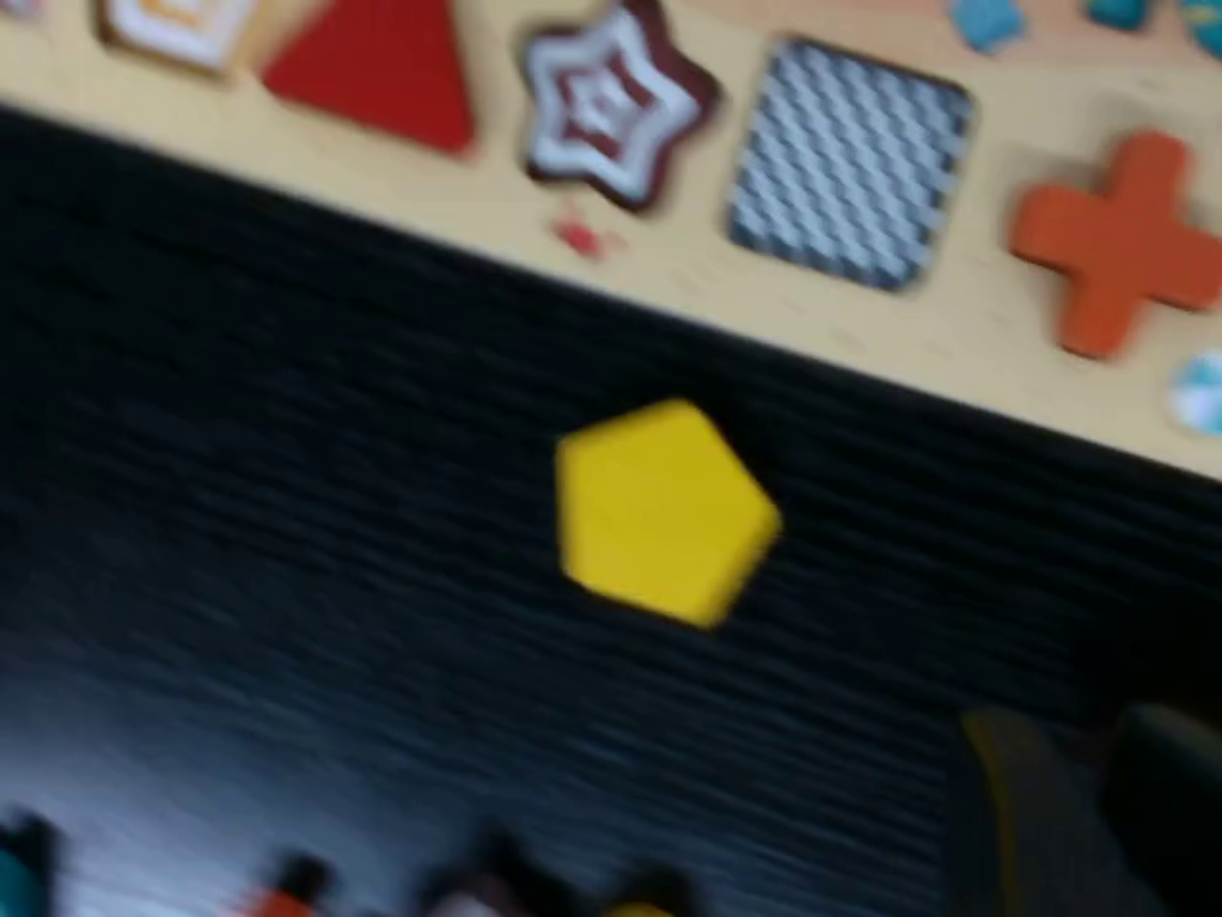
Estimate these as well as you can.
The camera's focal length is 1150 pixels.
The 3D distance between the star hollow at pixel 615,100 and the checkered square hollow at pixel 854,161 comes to 0.040 m.
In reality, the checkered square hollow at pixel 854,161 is 0.034 m wide.
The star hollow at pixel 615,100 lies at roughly 0.189 m from the camera.
